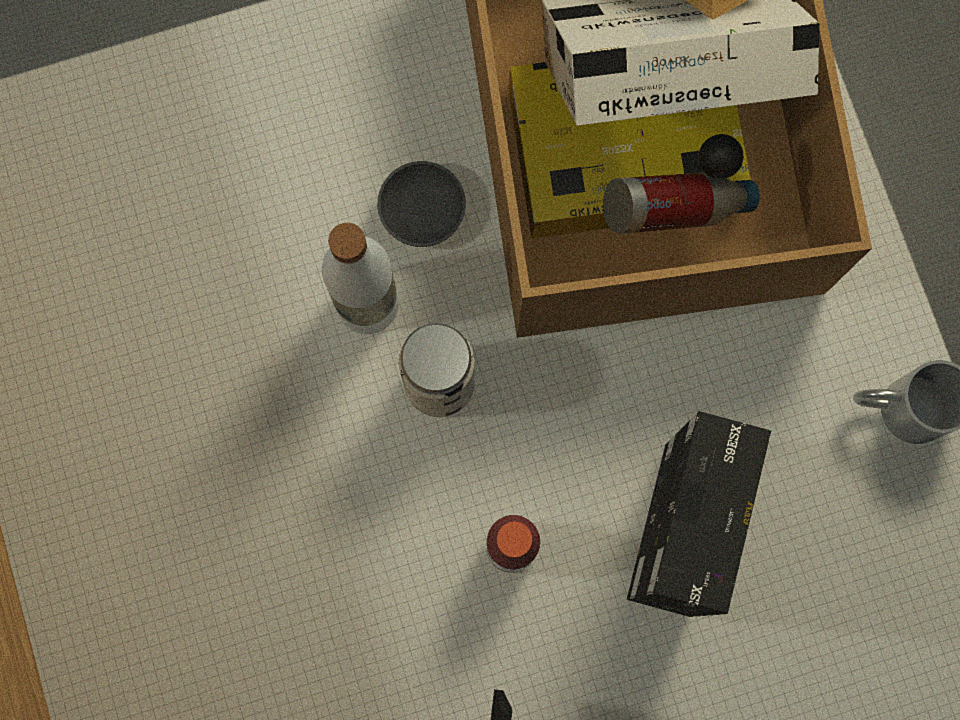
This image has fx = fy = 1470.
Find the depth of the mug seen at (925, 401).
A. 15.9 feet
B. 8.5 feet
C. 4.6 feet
C.
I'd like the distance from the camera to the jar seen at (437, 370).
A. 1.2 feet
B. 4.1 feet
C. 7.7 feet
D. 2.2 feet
B.
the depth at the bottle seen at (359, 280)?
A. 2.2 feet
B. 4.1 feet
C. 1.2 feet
B.
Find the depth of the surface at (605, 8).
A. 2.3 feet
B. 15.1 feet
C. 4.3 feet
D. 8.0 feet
C.
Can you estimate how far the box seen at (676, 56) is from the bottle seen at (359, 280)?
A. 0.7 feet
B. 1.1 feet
B.
